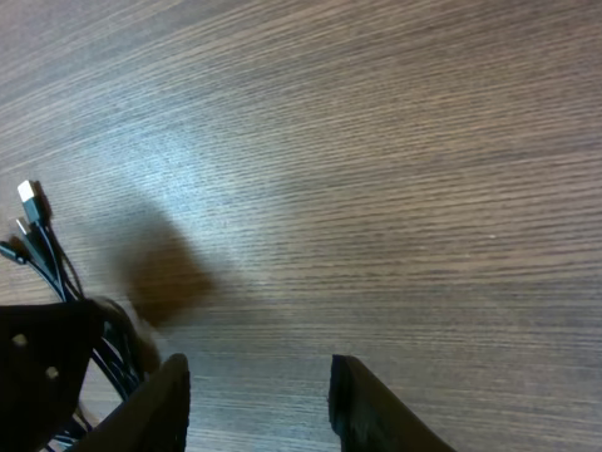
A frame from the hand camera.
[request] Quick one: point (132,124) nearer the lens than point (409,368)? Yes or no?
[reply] No
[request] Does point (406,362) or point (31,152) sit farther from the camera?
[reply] Point (31,152)
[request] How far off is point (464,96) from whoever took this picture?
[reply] 18.1 cm
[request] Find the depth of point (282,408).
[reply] 22.2 cm
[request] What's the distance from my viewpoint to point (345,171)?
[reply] 20.0 cm
